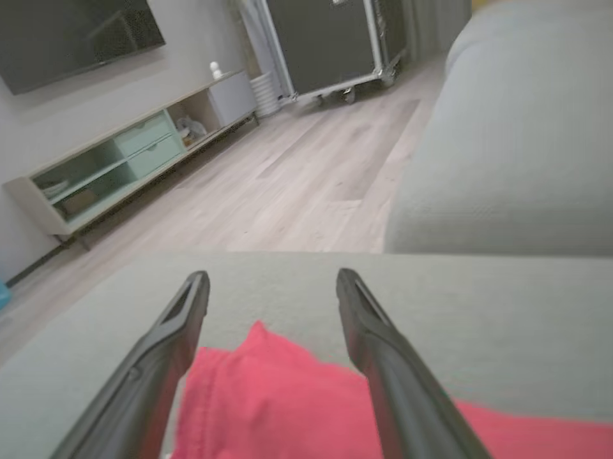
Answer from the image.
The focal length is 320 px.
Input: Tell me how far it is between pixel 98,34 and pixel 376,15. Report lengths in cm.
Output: 175.6 cm
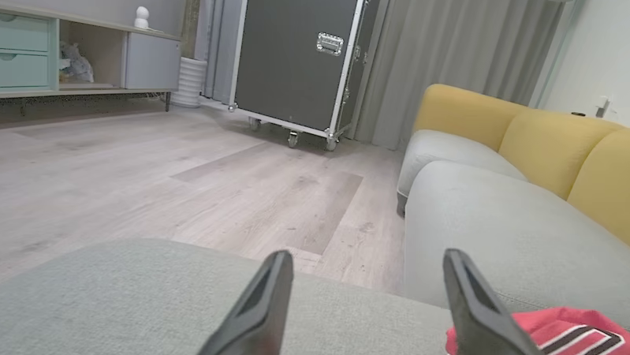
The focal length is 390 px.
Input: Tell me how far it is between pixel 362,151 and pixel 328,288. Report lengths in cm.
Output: 275.5 cm
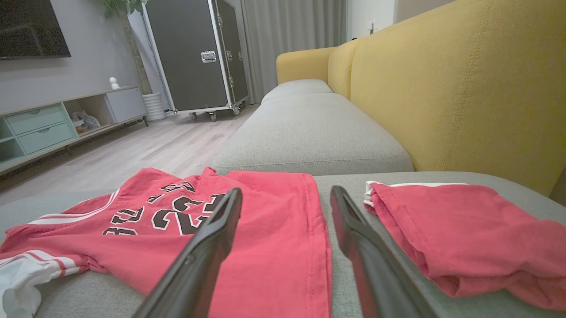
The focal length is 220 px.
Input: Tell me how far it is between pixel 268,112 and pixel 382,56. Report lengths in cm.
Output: 49.8 cm
